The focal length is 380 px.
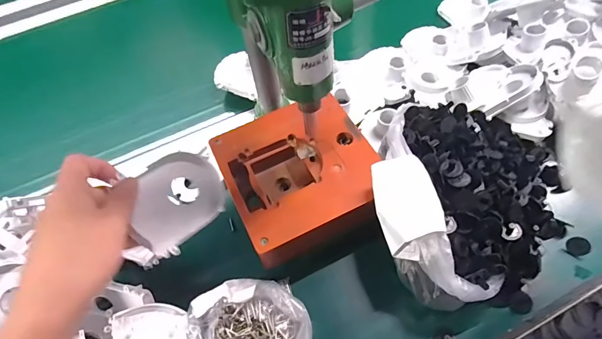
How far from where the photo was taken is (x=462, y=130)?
15.82 inches

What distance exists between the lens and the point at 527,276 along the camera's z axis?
0.376m

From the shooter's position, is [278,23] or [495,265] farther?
[495,265]

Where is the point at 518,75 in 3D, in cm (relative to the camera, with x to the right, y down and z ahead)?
(25.5, -11.0, 44.6)

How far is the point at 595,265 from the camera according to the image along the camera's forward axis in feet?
1.223

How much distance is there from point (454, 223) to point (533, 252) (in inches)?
3.91

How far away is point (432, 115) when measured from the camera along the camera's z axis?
1.359 feet

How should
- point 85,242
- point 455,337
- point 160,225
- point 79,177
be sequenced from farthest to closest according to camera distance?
point 455,337, point 160,225, point 79,177, point 85,242

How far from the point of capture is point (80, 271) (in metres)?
0.232

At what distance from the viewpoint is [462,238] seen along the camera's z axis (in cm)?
34.7

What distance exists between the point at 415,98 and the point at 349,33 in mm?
683

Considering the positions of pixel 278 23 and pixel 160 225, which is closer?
pixel 278 23

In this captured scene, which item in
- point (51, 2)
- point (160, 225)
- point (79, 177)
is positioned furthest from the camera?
point (51, 2)

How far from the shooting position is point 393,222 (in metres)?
0.324

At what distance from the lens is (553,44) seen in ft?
1.394

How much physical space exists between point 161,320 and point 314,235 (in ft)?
0.539

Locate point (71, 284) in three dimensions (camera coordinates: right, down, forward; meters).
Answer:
(-0.137, 0.068, 0.227)

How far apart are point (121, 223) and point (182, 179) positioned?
6.8cm

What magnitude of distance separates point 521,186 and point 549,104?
11.8 cm

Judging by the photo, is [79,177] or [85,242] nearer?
[85,242]

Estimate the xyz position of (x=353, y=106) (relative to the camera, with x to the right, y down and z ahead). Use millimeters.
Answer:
(68, -82, 499)

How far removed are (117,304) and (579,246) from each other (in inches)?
17.85

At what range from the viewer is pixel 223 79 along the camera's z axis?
1.725ft
